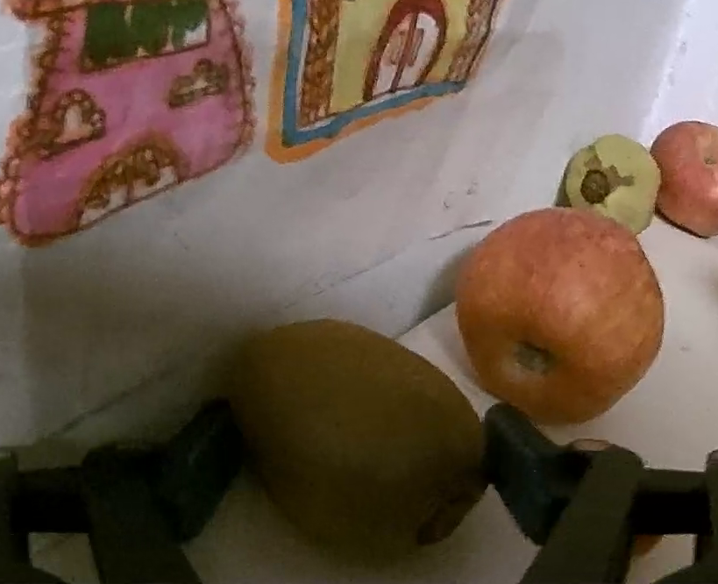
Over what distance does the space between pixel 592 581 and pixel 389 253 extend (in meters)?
0.132

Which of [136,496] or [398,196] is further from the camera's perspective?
[398,196]

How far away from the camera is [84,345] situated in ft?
0.349

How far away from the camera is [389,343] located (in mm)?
148

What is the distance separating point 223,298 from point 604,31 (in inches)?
8.48

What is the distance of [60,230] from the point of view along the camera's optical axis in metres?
0.090

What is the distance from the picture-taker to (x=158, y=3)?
0.275 feet

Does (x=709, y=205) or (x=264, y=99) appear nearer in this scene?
(x=264, y=99)

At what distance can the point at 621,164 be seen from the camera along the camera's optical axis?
293mm

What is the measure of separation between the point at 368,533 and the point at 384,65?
9.9 cm

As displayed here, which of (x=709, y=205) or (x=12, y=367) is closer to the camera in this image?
(x=12, y=367)

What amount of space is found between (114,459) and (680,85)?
416 millimetres

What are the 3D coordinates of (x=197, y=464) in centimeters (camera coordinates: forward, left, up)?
(11.4, 2.9, -3.2)

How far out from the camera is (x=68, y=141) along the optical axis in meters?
0.084

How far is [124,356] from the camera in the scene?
0.383 ft

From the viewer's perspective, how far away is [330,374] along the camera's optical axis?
0.136m

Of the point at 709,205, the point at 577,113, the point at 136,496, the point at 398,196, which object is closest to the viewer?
the point at 136,496

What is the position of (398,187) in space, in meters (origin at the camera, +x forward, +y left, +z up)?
(0.173, -0.011, 0.028)

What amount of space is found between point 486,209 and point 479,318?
0.223ft

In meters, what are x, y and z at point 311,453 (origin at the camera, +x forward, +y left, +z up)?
(0.127, 0.009, -0.032)

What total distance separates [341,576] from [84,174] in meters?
0.109

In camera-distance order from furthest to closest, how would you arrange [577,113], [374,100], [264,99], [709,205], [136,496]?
[709,205], [577,113], [374,100], [264,99], [136,496]

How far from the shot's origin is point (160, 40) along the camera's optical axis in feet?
0.287
